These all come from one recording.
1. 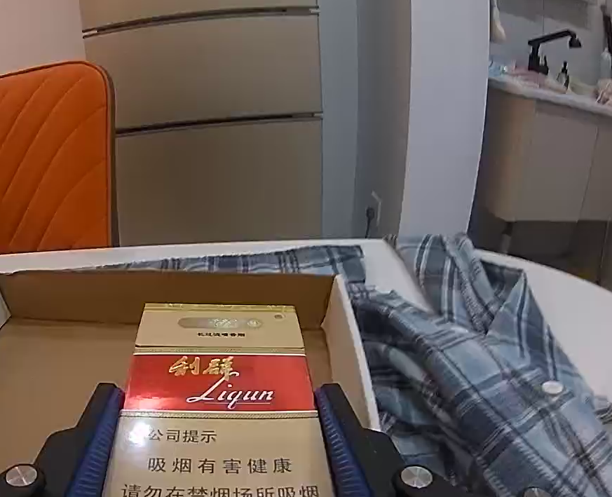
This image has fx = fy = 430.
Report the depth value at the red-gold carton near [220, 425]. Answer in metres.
0.102 m
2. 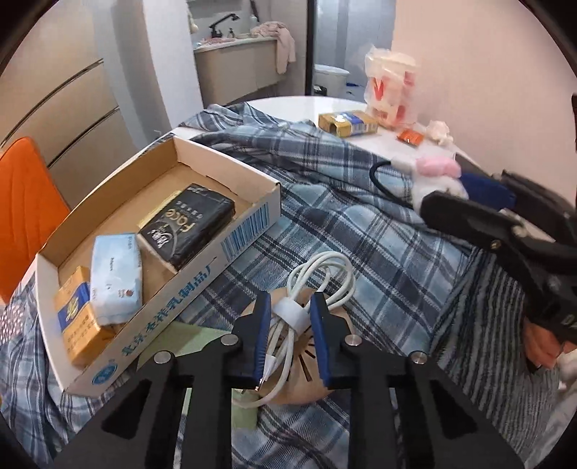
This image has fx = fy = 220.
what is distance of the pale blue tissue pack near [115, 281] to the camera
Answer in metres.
0.132 m
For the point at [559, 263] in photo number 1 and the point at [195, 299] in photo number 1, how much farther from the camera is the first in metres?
1.623 m
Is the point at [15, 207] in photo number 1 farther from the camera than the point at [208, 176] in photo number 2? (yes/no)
Yes
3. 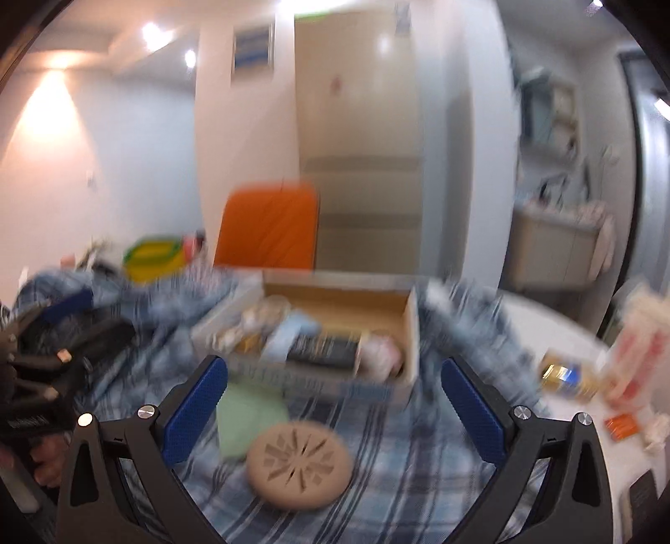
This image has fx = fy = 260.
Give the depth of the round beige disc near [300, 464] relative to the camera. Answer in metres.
0.161 m
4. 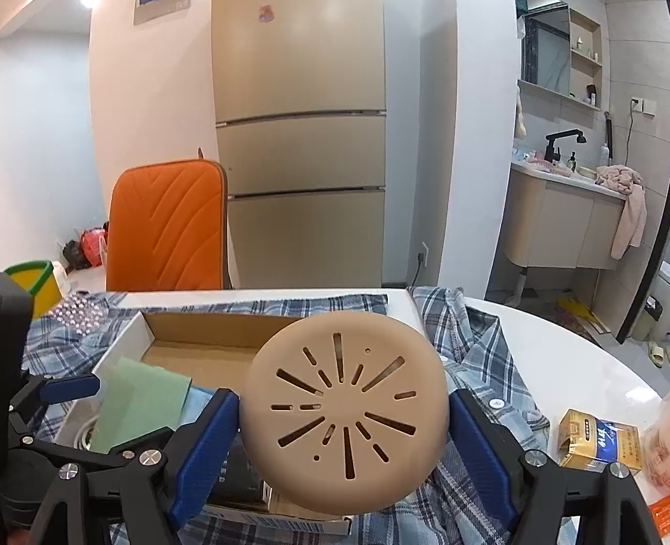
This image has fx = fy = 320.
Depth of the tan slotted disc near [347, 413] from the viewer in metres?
0.098 m
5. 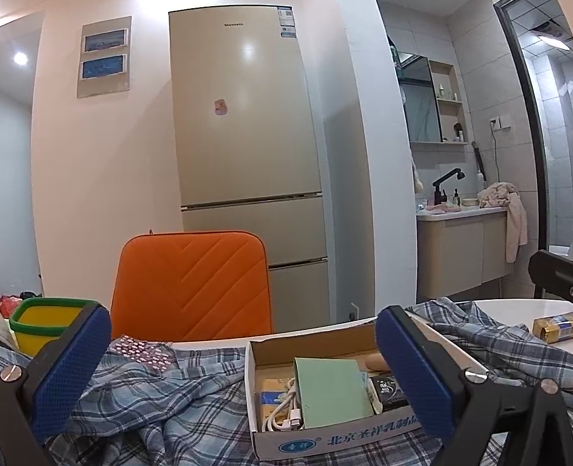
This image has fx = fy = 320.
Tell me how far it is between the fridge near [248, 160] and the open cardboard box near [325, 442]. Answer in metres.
1.001 m
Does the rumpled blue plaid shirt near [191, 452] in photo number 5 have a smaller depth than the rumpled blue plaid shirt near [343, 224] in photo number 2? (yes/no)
No
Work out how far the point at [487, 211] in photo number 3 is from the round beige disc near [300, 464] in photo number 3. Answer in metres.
1.247 m
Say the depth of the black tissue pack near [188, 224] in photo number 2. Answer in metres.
0.140 m
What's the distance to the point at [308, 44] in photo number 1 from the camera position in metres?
0.888 m
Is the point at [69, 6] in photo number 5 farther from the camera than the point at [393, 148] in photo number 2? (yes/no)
Yes
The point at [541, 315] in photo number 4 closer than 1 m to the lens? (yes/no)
No
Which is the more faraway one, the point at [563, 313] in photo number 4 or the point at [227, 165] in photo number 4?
The point at [563, 313] in photo number 4
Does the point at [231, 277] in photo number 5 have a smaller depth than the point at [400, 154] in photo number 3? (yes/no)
Yes
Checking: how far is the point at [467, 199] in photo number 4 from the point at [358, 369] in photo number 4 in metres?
1.130 m
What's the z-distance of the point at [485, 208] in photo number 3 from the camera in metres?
1.032 m
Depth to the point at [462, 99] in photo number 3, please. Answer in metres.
0.929 m
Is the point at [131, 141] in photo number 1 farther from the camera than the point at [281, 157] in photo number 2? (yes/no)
Yes
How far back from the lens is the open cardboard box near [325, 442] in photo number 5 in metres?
0.232 m
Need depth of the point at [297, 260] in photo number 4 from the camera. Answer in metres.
1.102 m
